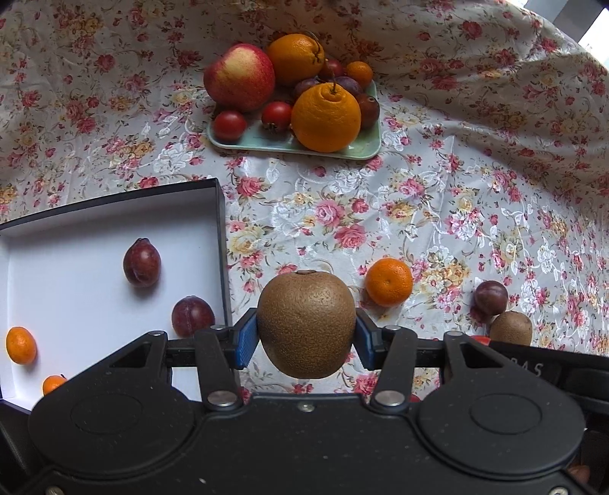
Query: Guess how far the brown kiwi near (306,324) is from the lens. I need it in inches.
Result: 4.6 in.
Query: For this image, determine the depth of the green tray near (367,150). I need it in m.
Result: 0.285 m.
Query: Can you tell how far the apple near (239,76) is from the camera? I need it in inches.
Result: 9.0 in.
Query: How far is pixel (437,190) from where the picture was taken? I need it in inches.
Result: 11.1 in.
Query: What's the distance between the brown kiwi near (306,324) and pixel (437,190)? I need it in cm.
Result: 23.7 cm.
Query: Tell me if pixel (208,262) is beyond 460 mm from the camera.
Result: No.
